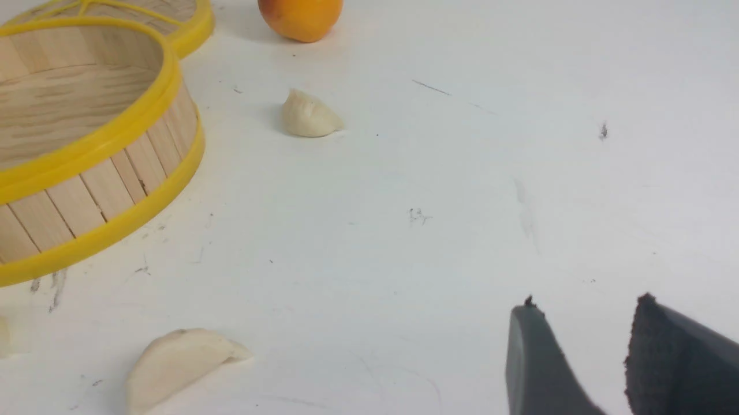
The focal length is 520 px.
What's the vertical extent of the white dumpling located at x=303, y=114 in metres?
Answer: approx. 0.02 m
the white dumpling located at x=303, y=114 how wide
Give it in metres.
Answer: approx. 0.03 m
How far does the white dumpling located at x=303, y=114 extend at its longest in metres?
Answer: approx. 0.04 m
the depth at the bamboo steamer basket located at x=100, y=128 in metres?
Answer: approx. 0.29 m
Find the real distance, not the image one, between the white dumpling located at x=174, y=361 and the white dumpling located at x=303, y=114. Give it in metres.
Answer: approx. 0.20 m
